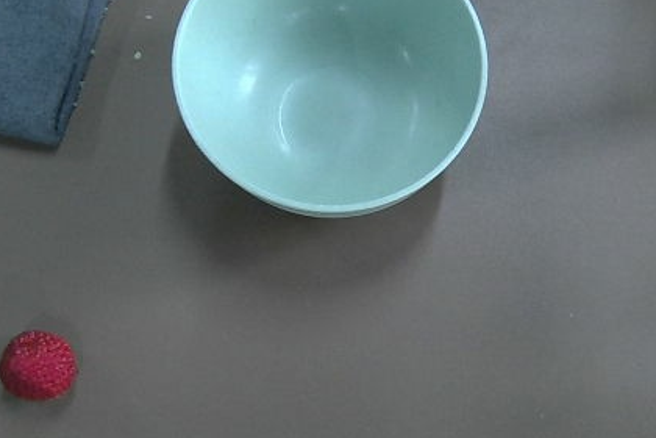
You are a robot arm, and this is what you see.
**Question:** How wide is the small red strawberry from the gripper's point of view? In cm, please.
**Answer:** 3.0 cm

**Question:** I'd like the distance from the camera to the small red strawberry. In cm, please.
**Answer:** 30.7 cm

